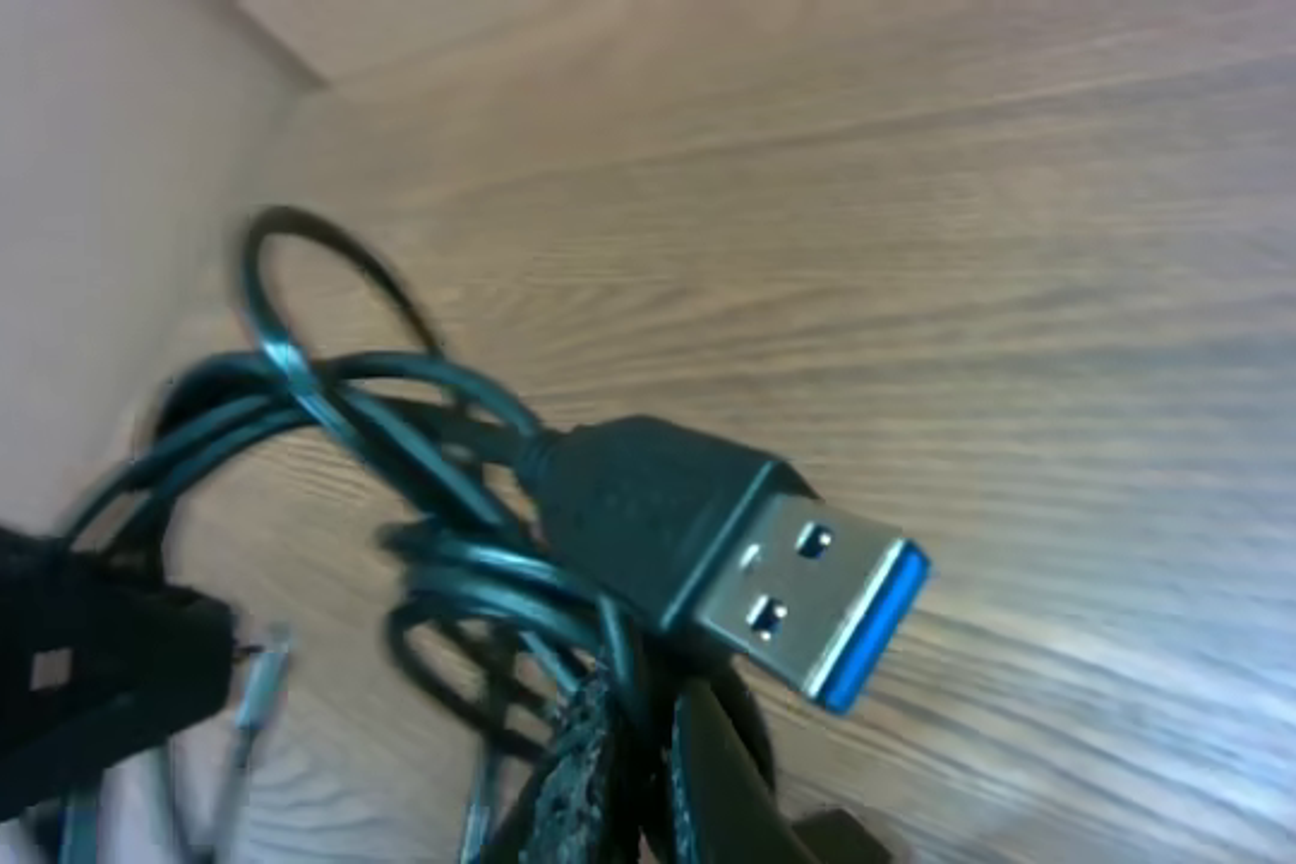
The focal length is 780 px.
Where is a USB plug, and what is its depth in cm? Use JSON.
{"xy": [750, 572], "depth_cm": 8.7}
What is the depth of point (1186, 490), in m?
0.235
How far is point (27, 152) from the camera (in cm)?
71.2
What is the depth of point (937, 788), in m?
0.239
